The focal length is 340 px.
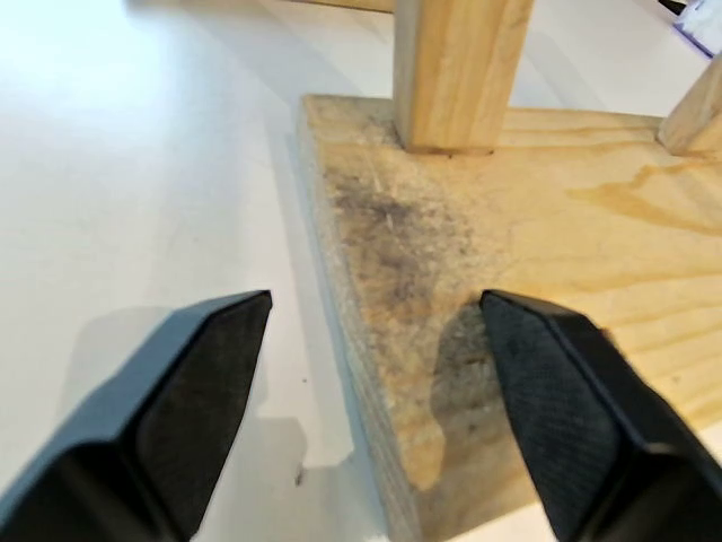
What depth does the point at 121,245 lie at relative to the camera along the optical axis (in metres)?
0.113

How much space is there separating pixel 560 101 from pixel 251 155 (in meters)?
0.200

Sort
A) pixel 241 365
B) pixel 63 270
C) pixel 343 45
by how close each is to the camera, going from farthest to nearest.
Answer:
1. pixel 343 45
2. pixel 63 270
3. pixel 241 365

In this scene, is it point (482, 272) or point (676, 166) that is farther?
point (676, 166)

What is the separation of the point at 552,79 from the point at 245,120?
0.208 meters

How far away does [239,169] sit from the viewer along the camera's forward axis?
13.9cm

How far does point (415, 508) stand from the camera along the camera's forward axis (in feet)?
0.244

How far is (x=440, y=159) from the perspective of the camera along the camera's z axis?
0.127 meters

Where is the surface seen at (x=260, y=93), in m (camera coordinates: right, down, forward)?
(-0.051, -0.094, 0.165)

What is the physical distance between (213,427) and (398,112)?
0.115 meters

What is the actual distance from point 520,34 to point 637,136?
4.14 inches

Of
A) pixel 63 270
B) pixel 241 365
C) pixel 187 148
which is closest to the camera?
pixel 241 365

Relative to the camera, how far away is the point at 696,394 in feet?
0.334

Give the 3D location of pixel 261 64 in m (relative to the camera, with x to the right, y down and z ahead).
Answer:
(-0.054, -0.114, 0.176)

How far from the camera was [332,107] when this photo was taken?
132 millimetres

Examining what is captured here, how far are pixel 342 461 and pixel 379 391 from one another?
0.090 ft

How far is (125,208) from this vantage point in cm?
12.0

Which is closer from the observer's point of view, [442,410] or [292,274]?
[442,410]

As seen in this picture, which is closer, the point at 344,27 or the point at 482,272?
the point at 482,272

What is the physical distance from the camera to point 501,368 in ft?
0.291

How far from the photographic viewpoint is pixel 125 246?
0.371ft

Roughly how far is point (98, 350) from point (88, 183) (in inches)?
2.49

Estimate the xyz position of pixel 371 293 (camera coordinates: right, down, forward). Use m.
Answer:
(0.002, 0.001, 0.095)
